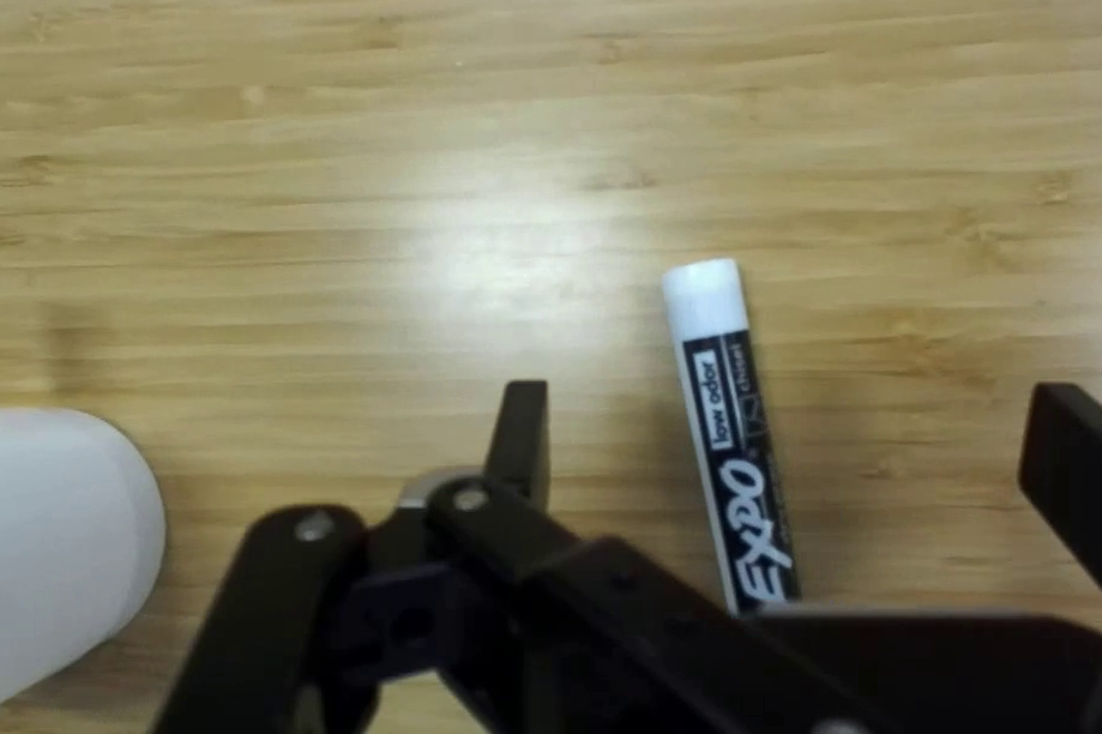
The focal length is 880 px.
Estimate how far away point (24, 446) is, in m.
0.197
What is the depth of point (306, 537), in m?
0.104
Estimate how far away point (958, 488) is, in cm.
20.7
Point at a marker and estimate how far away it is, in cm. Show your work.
Location: (734, 434)
Endpoints: (693, 443), (766, 429)
Apparent span = sqrt((766 - 693)^2 + (443 - 429)^2) = 74 px
True span ≈ 1.6 cm
Distance = focal length * true span / apparent span = 880 * 1.6 / 74 = 19.0 cm
